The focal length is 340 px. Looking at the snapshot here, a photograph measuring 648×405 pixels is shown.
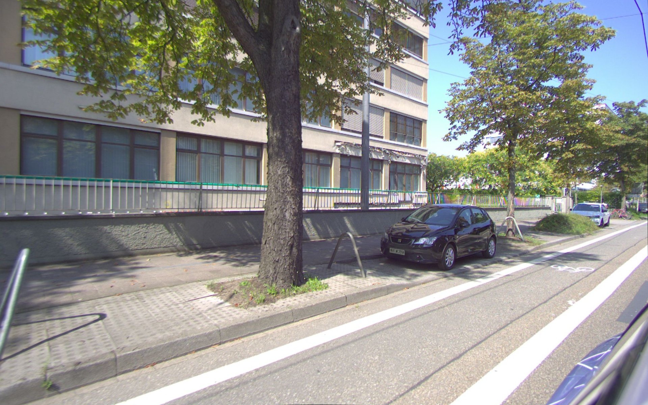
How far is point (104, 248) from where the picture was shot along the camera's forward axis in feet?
23.7

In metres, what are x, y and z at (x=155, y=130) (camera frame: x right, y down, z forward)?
(-8.02, -3.21, 16.32)

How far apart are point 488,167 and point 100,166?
150ft

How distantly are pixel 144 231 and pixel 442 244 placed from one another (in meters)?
6.74

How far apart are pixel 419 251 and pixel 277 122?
13.7 feet

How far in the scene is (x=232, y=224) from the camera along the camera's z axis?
919 centimetres

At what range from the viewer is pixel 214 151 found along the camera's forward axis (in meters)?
18.8

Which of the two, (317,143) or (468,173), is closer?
(317,143)

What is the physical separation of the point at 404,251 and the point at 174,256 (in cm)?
528

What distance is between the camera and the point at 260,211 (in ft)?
65.7

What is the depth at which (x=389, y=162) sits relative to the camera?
28039 millimetres

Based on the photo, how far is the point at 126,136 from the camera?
15.9 metres

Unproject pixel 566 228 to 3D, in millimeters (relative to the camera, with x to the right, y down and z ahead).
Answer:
(11729, 1369, 15939)

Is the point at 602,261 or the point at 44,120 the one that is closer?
the point at 602,261

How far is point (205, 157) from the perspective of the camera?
60.5 feet

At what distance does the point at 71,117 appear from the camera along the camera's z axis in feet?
46.3

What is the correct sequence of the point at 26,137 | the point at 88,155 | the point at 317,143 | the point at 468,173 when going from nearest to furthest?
1. the point at 26,137
2. the point at 88,155
3. the point at 317,143
4. the point at 468,173

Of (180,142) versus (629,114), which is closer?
(180,142)

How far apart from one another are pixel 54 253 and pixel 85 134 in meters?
10.4

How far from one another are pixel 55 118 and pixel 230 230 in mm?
10485

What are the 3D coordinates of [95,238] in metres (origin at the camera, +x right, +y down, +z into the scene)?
(-4.75, 0.82, 7.10)

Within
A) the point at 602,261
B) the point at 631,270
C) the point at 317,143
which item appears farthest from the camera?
the point at 317,143

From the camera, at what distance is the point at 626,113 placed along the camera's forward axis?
28758 millimetres
